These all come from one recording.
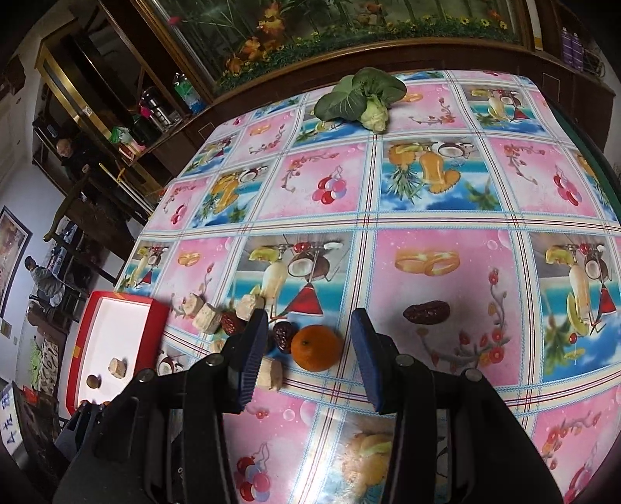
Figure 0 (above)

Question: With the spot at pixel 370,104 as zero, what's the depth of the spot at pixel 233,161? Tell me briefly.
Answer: 14.2 centimetres behind.

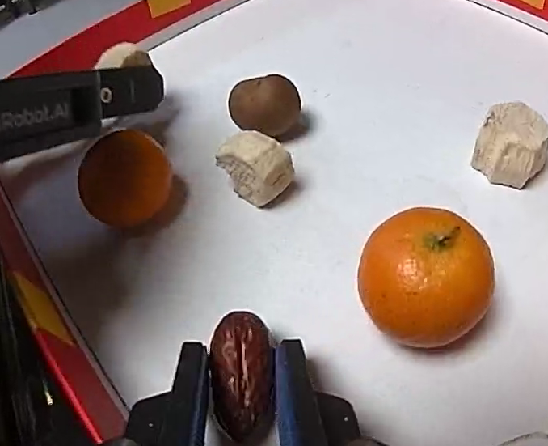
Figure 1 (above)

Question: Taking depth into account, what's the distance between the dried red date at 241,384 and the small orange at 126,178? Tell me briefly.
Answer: Approximately 7.5 centimetres.

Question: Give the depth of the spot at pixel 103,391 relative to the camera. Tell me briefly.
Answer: Around 11.9 centimetres.

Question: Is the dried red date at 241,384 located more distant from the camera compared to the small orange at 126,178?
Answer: no

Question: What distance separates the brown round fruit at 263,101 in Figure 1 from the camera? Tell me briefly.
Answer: Close to 16.6 centimetres.

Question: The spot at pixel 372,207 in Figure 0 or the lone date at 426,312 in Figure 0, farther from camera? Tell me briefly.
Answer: The spot at pixel 372,207 in Figure 0, I'd say.

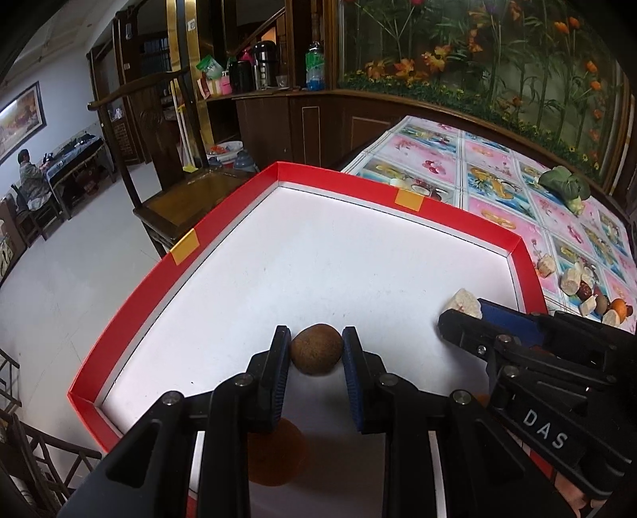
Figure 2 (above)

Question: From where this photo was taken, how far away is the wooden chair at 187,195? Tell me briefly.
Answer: 79.5 centimetres or so.

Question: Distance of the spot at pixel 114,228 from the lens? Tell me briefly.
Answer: Approximately 153.9 centimetres.

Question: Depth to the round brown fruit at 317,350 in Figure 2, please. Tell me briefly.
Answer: Somewhere near 9.8 centimetres.

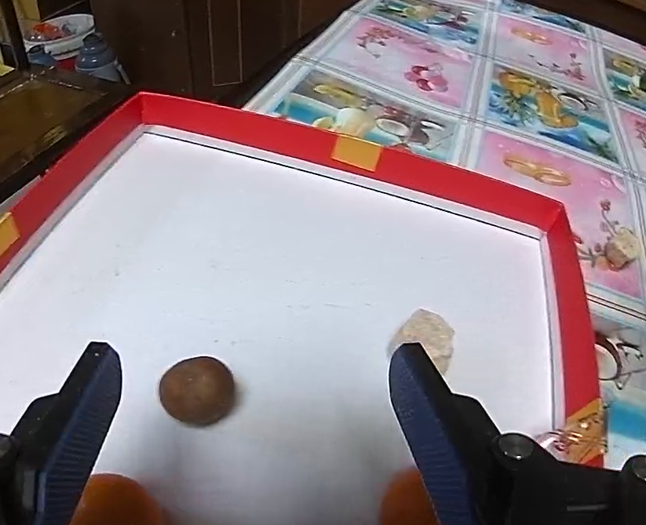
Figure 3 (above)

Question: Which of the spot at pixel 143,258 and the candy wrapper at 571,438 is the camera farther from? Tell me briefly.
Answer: The more distant is the spot at pixel 143,258.

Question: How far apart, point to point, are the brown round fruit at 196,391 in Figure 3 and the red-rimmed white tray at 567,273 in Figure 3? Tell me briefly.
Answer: Estimated: 18.3 centimetres.

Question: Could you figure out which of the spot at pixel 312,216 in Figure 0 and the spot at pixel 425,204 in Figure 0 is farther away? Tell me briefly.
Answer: The spot at pixel 312,216 in Figure 0 is further.

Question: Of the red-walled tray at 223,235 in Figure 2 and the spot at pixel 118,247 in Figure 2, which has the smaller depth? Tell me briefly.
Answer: The red-walled tray at 223,235 in Figure 2, I think.

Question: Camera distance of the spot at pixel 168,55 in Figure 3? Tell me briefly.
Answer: I'd say 141.8 centimetres.

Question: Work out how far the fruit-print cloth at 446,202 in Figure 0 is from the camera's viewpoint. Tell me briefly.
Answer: Around 18.9 centimetres.

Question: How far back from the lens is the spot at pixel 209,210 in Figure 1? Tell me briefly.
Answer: The camera is 16.4 centimetres from the spot at pixel 209,210 in Figure 1.

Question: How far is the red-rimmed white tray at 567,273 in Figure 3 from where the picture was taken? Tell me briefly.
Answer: Around 22.2 centimetres.

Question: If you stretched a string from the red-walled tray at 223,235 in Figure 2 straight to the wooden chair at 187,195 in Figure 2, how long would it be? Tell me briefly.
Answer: Best guess: 77.6 centimetres.

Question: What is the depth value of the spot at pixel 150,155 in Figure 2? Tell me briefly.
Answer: The depth is 70.9 centimetres.

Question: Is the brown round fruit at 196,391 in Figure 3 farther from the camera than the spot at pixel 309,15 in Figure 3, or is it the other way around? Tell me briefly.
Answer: The spot at pixel 309,15 in Figure 3, I'd say.

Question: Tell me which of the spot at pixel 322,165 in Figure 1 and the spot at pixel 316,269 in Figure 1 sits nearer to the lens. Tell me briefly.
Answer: I'd say the spot at pixel 316,269 in Figure 1.

